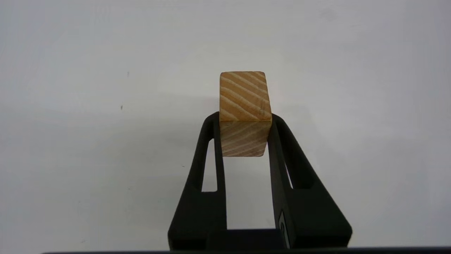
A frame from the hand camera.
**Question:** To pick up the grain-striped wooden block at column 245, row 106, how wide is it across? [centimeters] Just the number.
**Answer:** 2.7

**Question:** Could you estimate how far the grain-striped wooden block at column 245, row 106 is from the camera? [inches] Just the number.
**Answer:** 4.7

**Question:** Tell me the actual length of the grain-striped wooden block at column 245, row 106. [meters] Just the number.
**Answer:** 0.050

